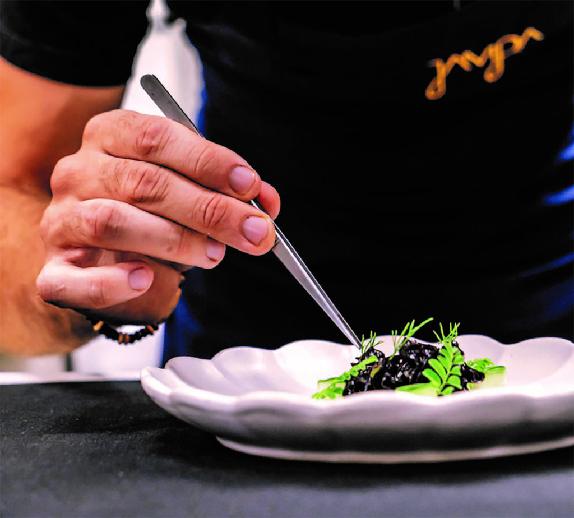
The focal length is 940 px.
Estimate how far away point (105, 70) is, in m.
0.563
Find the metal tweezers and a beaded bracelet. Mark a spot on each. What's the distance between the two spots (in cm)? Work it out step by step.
Metal tweezers: at (279, 239), depth ≈ 41.9 cm
Beaded bracelet: at (122, 335), depth ≈ 50.0 cm
Gap in the image plane ≈ 9.8 cm
Depth gap = 50.0 - 41.9 = 8.1 cm
Straight-line distance = sqrt(gap in the image plane^2 + depth gap^2) = sqrt(9.8^2 + 8.1^2) = 12.7 cm
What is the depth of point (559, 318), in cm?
54.6
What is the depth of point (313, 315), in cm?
55.6
